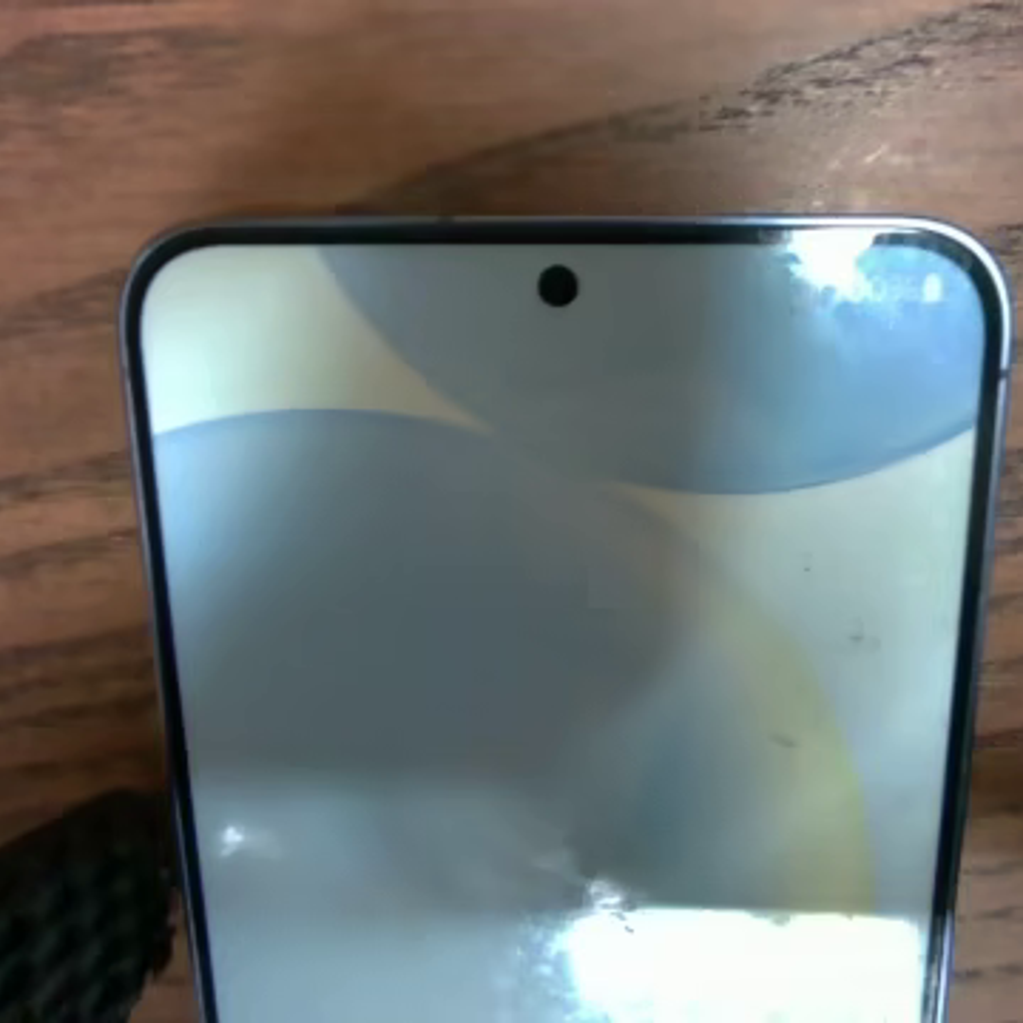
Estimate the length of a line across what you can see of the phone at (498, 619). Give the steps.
Real size: about 7.5 cm
Edge pixels: (155, 621), (982, 618)
Size in pixels = sqrt((982 - 155)^2 + (621 - 618)^2) = 827 px
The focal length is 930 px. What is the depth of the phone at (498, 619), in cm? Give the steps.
Distance from the camera = focal length * real size / size in pixels = 930 * 7.5 / 827 = 8.4 cm
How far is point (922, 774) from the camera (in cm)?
8.6
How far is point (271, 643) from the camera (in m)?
0.084
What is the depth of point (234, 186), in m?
0.083
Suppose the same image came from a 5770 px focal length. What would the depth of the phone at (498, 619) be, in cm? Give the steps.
Distance from the camera = focal length * real size / size in pixels = 5770 * 7.5 / 827 = 52.3 cm
